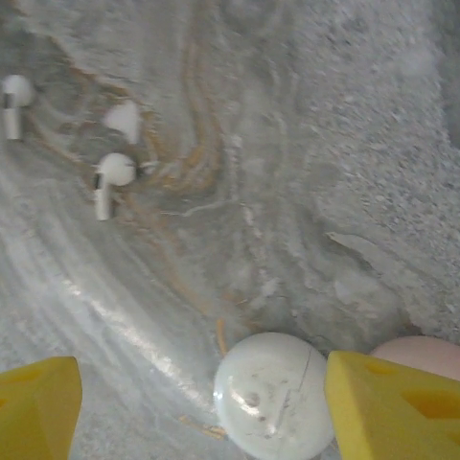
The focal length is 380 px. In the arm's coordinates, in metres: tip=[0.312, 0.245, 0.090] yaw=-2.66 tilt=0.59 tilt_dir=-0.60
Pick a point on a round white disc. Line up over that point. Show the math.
Round white disc: pixel (270, 404)
Where the gripper would land: (252, 322)
Error right in the image ≈ 0.009 m
Error up in the image ≈ -0.027 m
Image right, in the arm's axes = (cos(yaw), sin(yaw)) = (cos(-2.66), sin(-2.66)) = (-0.886, -0.463)
Image up, in the arm's axes = (-sin(yaw), cos(yaw)) = (0.463, -0.886)
Move = error right × image right + error up × image up = 0.009 × (-0.886, -0.463) + (-0.027) × (0.463, -0.886) = (-0.020, 0.020) m
New position = tip + move = (0.312, 0.245) + (-0.020, 0.020) = (0.292, 0.265) m
Distance to move = √((-0.020)² + 0.020²) = 0.028 m
Already lined up (within 0.02 m)? 0.028 ≥ 0.02, so no
